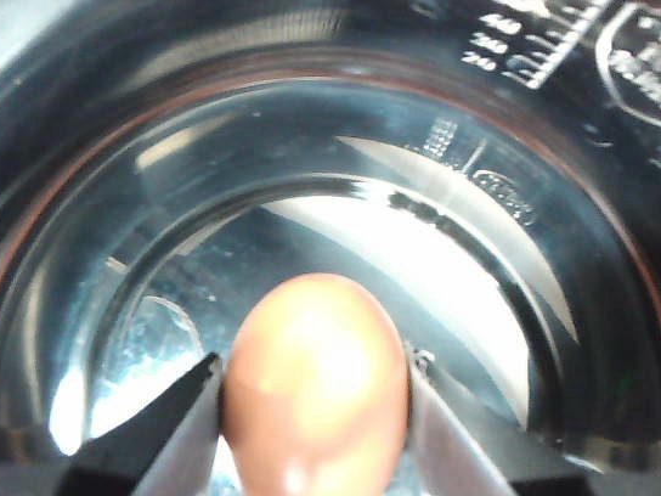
If you measured straight from the point at (553, 406) to the brown-orange egg at (315, 372) with a ruler, what would you get?
[A] 186 millimetres
[B] 91 millimetres
B
If you measured straight from the point at (413, 390) to the point at (452, 400) with a ruler, what would you get (millimeters)?
14 millimetres
If you measured straight from the point at (515, 293) to the point at (96, 112) with a ruler, what would you get?
[A] 126 millimetres
[B] 59 millimetres
A
If you measured straight from the point at (139, 210) to the point at (389, 52) with a ruler, what would you get?
[A] 134 millimetres
[B] 81 millimetres
[C] 222 millimetres
[D] 49 millimetres
B
